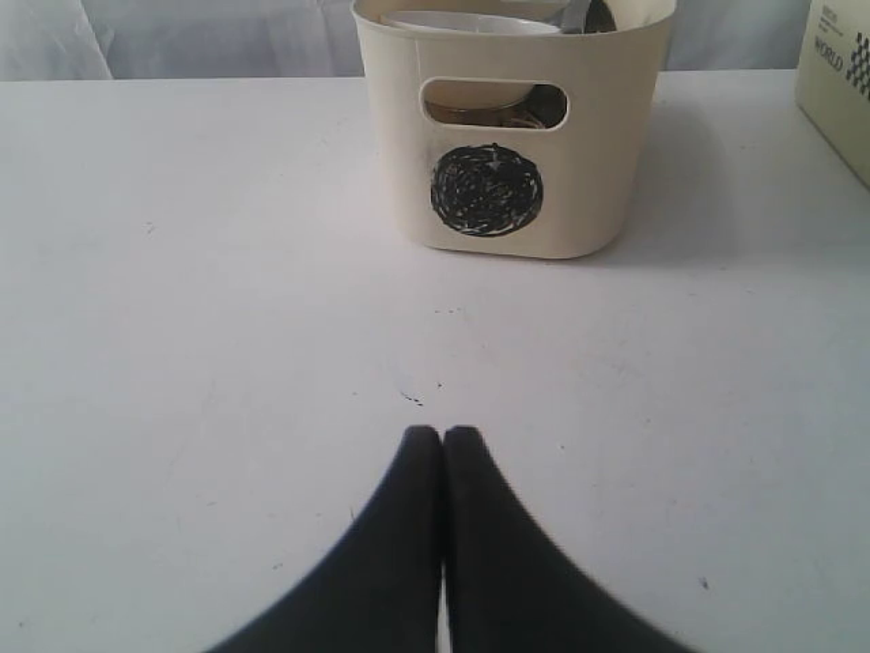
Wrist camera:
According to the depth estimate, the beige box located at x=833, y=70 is 50.3 centimetres from the camera.
